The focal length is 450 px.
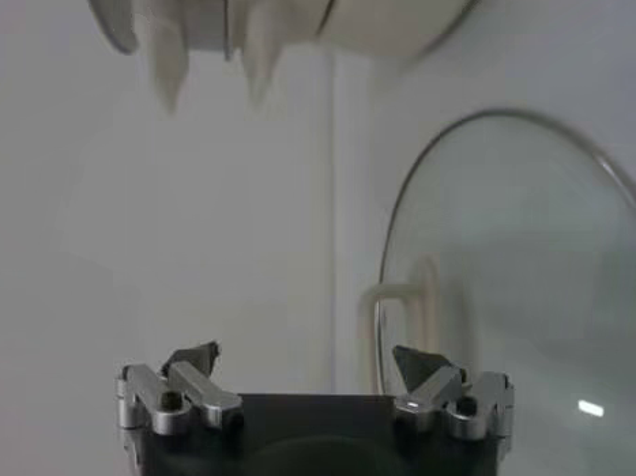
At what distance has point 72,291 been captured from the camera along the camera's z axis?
539mm

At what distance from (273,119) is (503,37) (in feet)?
1.222

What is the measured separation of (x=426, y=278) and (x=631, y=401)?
169 mm

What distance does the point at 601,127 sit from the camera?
0.654 feet

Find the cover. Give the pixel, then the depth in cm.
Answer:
(533, 303), 24.0 cm

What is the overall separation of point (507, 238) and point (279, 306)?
1.233 feet

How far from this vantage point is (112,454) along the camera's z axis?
1.786ft

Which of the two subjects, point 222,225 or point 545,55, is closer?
point 545,55

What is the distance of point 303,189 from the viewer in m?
0.595

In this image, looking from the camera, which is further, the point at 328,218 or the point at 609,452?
the point at 328,218

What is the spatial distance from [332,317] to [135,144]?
0.337 m

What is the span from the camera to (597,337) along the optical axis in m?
0.204

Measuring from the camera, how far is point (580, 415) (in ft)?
0.701

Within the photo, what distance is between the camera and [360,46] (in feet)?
0.968

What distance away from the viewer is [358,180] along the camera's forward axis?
499 mm

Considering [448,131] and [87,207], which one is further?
[87,207]

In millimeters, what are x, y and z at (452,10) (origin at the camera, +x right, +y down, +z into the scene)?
(84, -142, 285)

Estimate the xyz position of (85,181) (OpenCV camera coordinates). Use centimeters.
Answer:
(-29.3, -7.1, 54.3)
